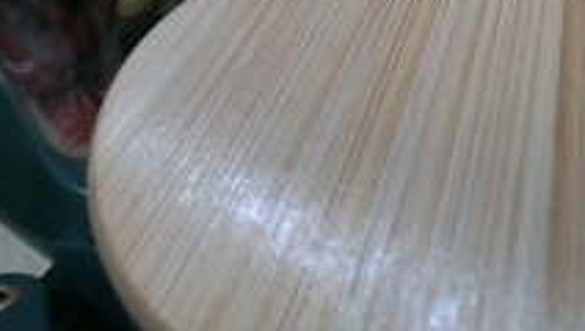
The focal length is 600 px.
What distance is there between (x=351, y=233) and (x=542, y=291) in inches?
0.82

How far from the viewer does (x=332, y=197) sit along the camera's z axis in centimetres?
7.0

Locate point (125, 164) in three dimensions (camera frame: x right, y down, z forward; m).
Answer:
(-0.020, 0.000, 0.076)

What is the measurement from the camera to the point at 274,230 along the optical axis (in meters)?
0.07

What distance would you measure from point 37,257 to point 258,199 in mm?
396

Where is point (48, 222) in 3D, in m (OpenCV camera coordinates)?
(-0.067, 0.015, 0.174)

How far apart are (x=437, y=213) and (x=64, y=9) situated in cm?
10.1

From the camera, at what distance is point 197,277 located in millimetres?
65

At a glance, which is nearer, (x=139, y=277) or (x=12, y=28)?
(x=139, y=277)

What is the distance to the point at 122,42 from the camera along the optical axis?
14.4cm

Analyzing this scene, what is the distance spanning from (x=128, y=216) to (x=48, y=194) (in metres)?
0.12

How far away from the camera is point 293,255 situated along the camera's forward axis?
65 millimetres

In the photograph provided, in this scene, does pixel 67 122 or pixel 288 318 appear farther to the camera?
pixel 67 122

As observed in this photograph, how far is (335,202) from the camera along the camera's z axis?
0.07 m

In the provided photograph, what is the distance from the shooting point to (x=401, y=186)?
7.0 centimetres

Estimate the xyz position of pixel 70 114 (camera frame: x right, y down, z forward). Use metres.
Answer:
(-0.056, -0.013, 0.159)

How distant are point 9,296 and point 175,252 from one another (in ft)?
0.08

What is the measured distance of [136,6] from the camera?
13.7 cm

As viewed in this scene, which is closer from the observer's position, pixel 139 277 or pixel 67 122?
pixel 139 277

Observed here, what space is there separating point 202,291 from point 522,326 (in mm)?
32

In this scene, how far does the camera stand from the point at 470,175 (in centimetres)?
7.0

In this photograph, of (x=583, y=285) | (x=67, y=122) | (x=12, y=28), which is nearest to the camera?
(x=583, y=285)

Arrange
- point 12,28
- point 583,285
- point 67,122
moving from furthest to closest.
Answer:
point 67,122 → point 12,28 → point 583,285
